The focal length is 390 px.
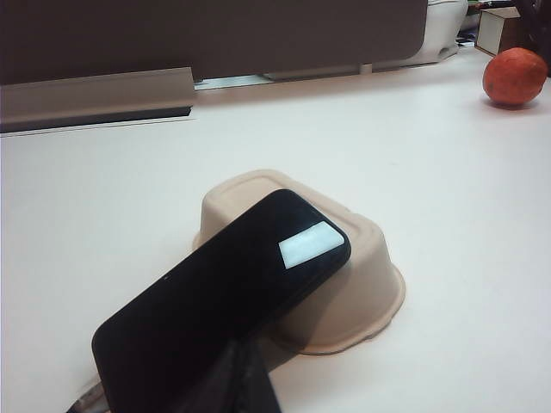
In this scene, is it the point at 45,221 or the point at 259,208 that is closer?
the point at 259,208

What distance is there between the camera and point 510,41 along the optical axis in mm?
785

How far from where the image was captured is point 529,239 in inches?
12.86

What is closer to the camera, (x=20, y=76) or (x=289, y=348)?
(x=289, y=348)

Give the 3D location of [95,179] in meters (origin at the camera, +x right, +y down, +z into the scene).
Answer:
(-0.227, -0.032, 0.484)

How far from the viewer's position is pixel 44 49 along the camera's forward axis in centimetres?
69.5

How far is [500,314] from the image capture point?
0.871ft

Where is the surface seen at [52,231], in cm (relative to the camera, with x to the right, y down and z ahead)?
(-22.9, 2.6, 39.6)

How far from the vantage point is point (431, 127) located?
0.532 metres

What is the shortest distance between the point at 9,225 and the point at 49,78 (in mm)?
429

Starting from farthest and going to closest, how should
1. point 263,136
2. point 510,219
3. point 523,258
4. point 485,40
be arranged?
point 485,40 → point 263,136 → point 510,219 → point 523,258

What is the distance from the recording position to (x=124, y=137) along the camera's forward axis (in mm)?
596

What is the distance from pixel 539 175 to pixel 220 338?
37.4 centimetres

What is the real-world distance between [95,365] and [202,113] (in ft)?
1.563

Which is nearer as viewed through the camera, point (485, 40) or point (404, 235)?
point (404, 235)

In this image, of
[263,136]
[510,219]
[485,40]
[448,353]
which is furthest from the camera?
[485,40]

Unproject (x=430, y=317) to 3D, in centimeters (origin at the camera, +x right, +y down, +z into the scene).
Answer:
(10.2, 7.7, 26.8)

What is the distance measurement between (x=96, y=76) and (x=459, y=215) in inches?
25.11

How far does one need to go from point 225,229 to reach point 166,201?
7.12 inches

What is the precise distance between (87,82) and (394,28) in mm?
561

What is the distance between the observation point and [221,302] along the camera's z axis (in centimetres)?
23.1

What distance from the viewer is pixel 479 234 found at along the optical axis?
0.337 metres

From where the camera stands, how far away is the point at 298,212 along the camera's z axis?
261mm
